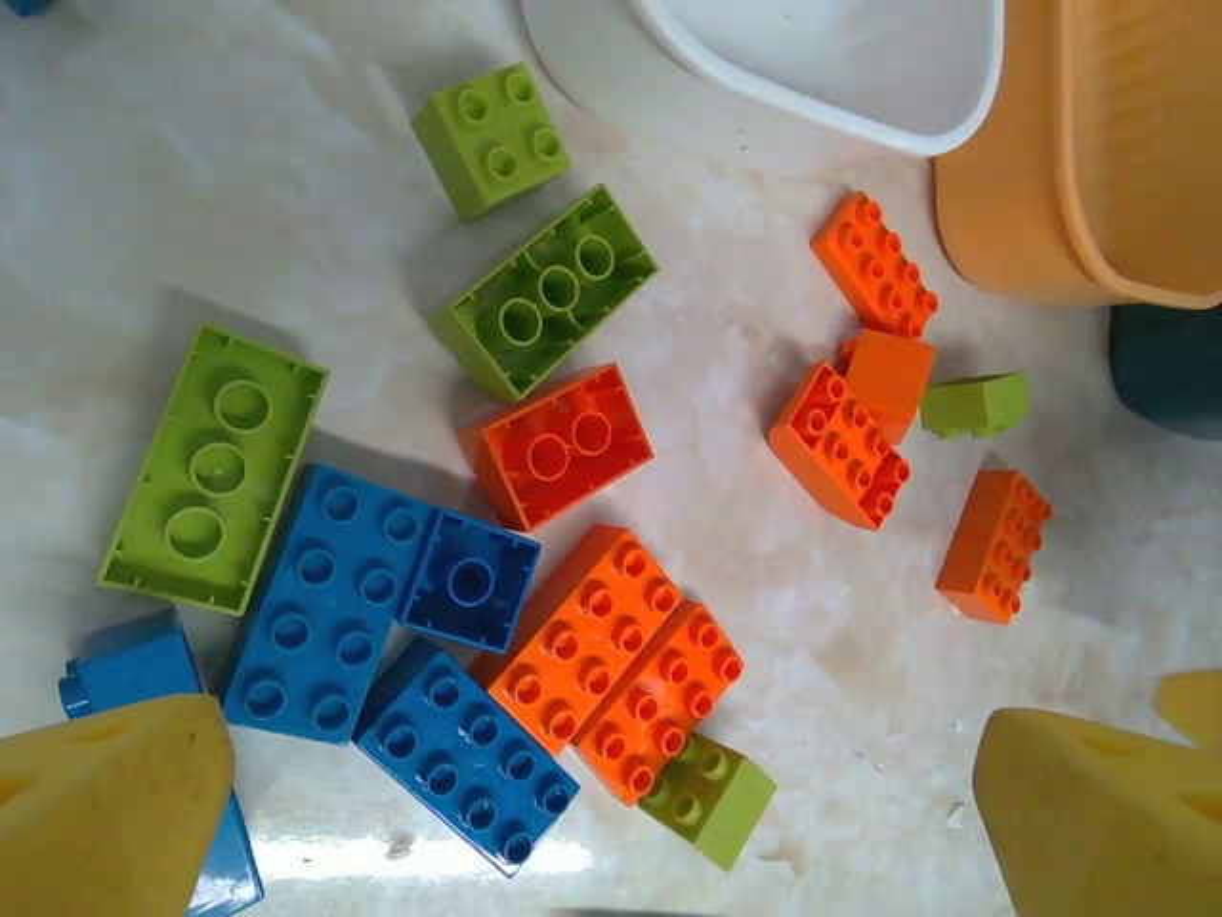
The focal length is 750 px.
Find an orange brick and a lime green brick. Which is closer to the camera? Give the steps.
Orange brick: at (986, 568), depth ≈ 32.7 cm
Lime green brick: at (711, 793), depth ≈ 23.6 cm
Depths: 23.6 < 32.7
Answer: lime green brick
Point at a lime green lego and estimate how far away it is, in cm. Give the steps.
Position in the image: (201, 514)
Edges: (169, 598), (267, 349)
Size in the image = √((267 - 169)² + (598 - 349)²) = 268 px
Physical size ≈ 6.3 cm
Depth = focal length × physical size / size in the image = 750 × 6.3 / 268 = 17.6 cm
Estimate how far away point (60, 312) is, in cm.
17.1
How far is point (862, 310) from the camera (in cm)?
30.7
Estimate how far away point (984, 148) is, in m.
0.30
